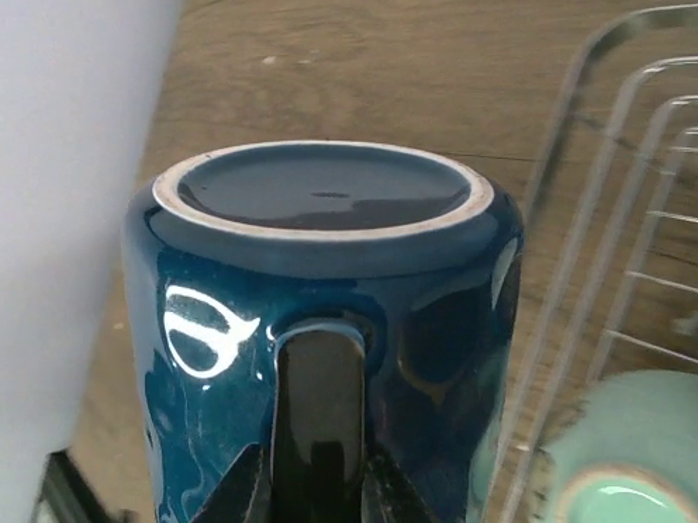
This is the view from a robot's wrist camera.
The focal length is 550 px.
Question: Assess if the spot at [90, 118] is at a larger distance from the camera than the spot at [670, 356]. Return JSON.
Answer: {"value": true}

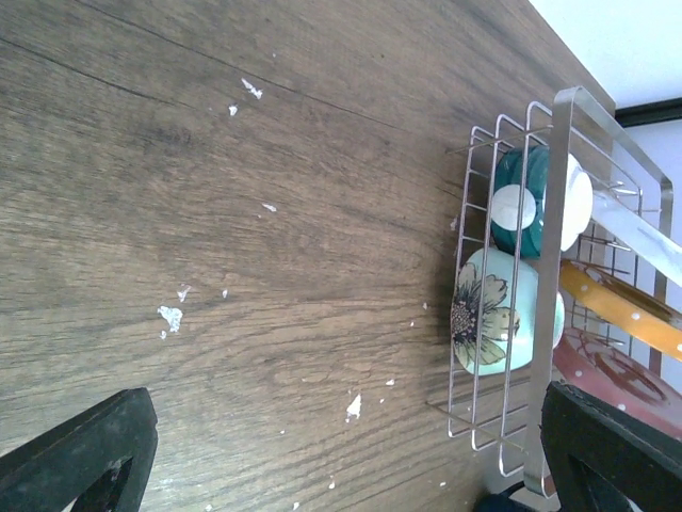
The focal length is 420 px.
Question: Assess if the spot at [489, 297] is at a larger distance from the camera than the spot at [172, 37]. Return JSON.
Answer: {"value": true}

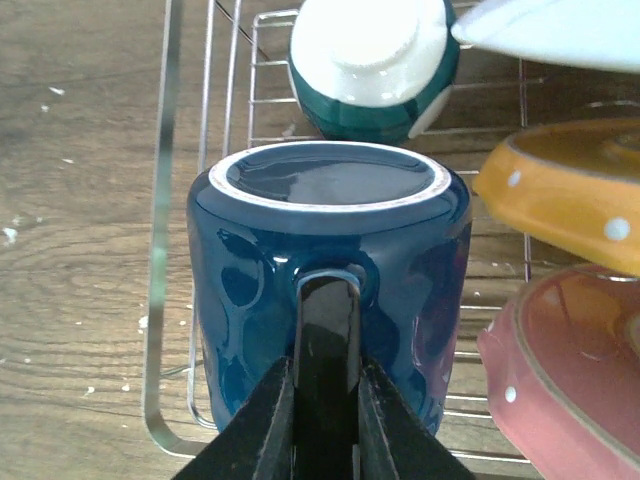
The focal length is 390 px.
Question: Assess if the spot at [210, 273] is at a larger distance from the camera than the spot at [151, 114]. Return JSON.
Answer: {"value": false}

